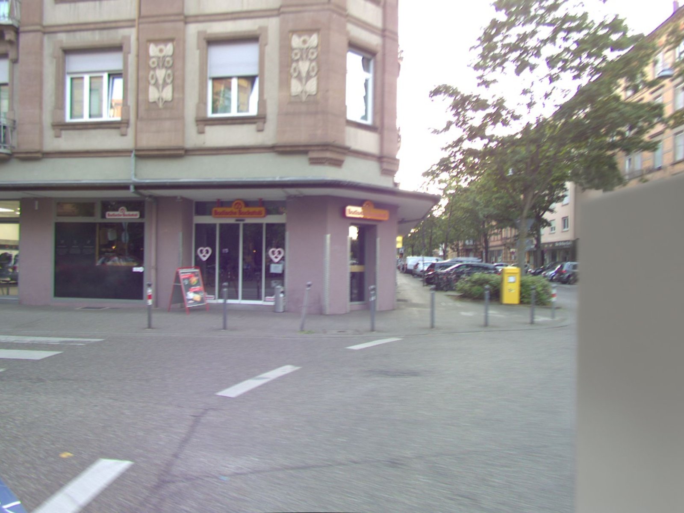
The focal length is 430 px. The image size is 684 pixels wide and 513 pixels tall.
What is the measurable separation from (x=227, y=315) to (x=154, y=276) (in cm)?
258

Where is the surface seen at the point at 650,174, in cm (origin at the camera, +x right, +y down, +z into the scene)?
(2358, -612, 3424)

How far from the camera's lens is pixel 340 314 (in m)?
10.8

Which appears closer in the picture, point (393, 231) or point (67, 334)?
point (67, 334)

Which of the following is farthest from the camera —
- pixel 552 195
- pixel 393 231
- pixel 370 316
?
pixel 552 195

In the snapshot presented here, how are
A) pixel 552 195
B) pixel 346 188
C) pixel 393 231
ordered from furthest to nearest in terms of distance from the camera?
pixel 552 195, pixel 393 231, pixel 346 188

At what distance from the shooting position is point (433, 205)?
503 inches

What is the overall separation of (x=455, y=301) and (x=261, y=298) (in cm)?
692

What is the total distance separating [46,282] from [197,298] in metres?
4.78

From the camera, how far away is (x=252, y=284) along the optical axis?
16.1 meters

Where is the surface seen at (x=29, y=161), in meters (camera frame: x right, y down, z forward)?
(-8.91, -2.63, 11.63)

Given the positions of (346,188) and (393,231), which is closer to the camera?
(346,188)

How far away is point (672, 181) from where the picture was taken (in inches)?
1253

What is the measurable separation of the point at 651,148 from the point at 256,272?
46.2 ft

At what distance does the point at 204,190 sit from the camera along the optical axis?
10230 millimetres

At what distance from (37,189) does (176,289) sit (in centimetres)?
440

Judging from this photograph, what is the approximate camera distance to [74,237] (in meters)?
11.4

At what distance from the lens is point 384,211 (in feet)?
38.9

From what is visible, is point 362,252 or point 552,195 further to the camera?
point 552,195

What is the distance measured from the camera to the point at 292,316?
10.2 metres

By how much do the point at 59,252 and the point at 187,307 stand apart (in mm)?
3951

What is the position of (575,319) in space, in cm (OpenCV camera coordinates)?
(642, 170, 1222)

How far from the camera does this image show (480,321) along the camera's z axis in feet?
35.3
